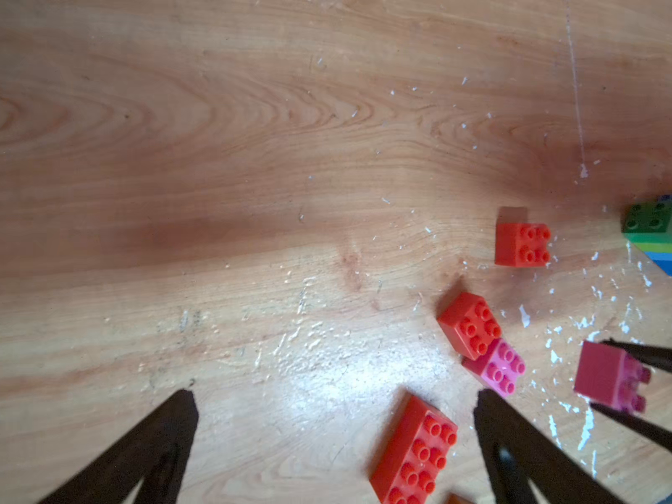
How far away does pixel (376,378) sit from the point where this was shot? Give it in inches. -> Approximately 7.8 in.
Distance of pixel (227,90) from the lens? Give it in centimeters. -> Somewhere near 15.9 cm.
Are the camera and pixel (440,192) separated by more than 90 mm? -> yes
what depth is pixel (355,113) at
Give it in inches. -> It's about 7.3 in away.
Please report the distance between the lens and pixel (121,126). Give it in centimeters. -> The depth is 14.3 cm.
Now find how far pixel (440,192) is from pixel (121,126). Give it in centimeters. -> Somewhere around 20.1 cm.
